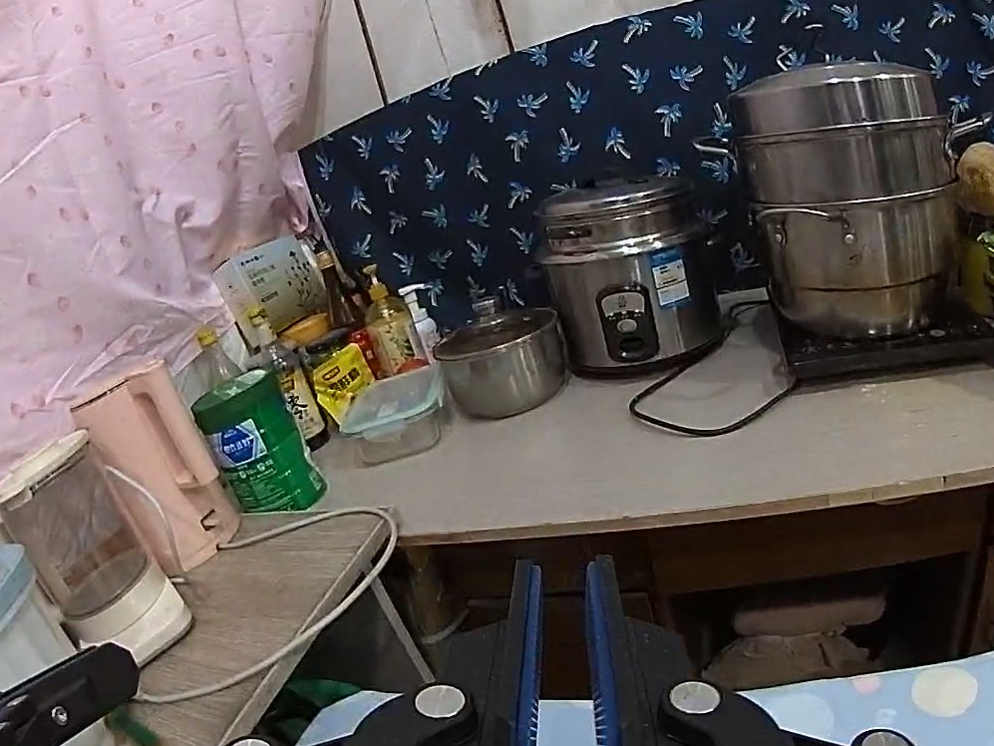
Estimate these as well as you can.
In reality, the rice cooker is 22.1 cm wide.
Between the green bottle seen at (x=260, y=453) and the rice cooker seen at (x=620, y=254), the distance is 52.6 cm.
